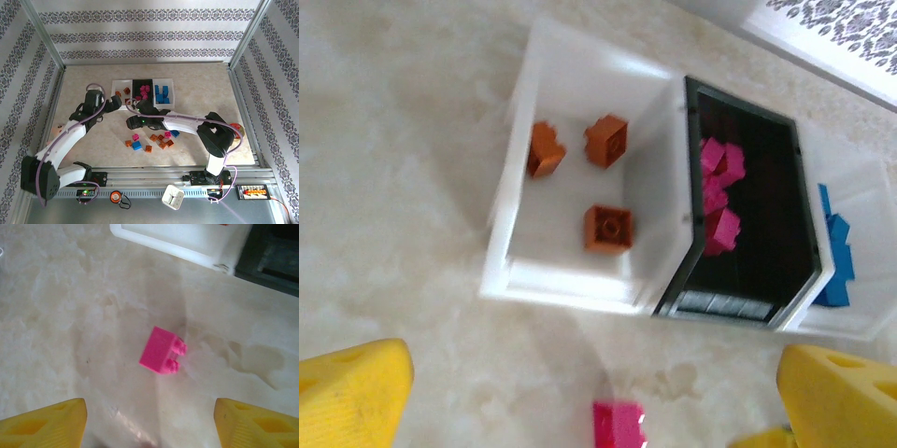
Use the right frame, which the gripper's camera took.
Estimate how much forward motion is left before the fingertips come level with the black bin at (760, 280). 19.7 centimeters
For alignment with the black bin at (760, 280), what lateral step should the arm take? 14.4 centimeters to the right
